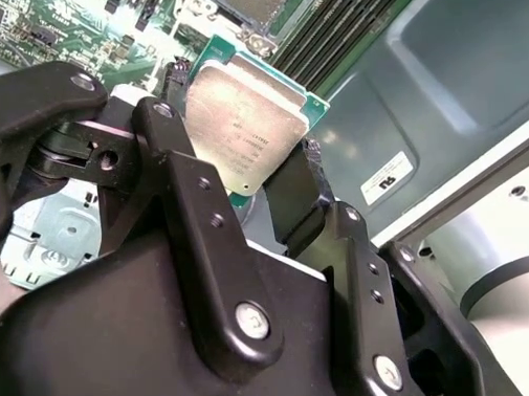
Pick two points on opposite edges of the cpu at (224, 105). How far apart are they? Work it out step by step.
Real span ~ 4.6 cm
Endpoints: (191, 78), (285, 157)
Span in the image = sqrt((285 - 191)**2 + (157 - 78)**2) = 123 px
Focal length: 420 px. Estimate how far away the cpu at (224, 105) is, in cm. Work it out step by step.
Distance = focal length * real span / span in the image = 420 * 4.6 / 123 = 15.7 cm
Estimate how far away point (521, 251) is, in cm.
32.3
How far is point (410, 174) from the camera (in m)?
0.21
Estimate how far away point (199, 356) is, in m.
0.07
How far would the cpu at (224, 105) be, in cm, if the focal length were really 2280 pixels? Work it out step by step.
Distance = focal length * real span / span in the image = 2280 * 4.6 / 123 = 85.3 cm
